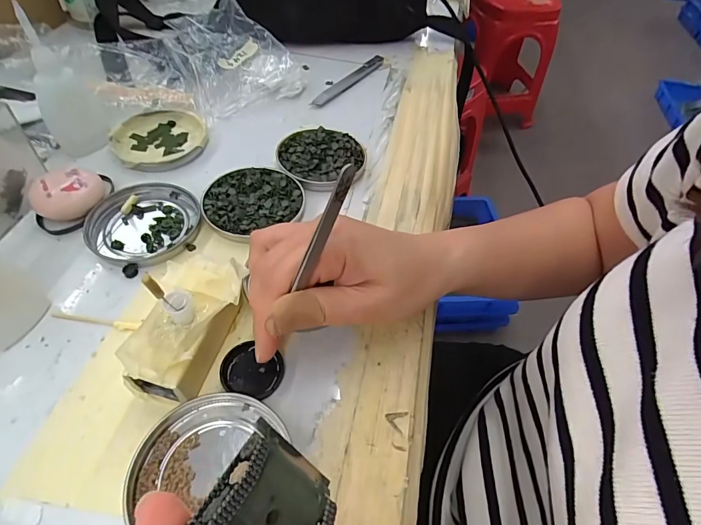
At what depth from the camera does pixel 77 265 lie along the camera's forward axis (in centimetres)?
28.1

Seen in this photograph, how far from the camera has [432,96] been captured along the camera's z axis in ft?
1.460

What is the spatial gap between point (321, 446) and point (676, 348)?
17.4 centimetres

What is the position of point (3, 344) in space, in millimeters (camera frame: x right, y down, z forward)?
(-209, 49, 243)

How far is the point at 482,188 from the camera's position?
171.8 centimetres

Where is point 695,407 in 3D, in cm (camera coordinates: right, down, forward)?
(13.3, 5.6, 15.5)

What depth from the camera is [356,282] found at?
0.219 meters

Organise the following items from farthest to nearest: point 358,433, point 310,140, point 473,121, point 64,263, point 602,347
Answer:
point 473,121
point 310,140
point 64,263
point 358,433
point 602,347

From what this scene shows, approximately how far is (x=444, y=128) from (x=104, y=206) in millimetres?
315

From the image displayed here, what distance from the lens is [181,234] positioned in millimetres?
302

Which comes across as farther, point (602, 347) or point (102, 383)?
point (102, 383)

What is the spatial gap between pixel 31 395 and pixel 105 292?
0.234ft

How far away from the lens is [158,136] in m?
0.376

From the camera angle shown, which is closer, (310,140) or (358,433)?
(358,433)

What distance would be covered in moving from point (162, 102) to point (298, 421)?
12.82 inches

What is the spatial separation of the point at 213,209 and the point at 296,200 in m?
0.064

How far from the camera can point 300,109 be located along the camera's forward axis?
42.2cm

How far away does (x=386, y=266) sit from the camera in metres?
0.216

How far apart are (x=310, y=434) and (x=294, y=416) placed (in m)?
0.014

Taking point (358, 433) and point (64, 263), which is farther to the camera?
point (64, 263)

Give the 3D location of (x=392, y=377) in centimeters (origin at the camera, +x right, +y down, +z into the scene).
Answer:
(2.5, 7.0, 24.6)

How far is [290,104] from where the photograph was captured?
423 millimetres

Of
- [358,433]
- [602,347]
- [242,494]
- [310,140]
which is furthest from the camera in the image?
[310,140]
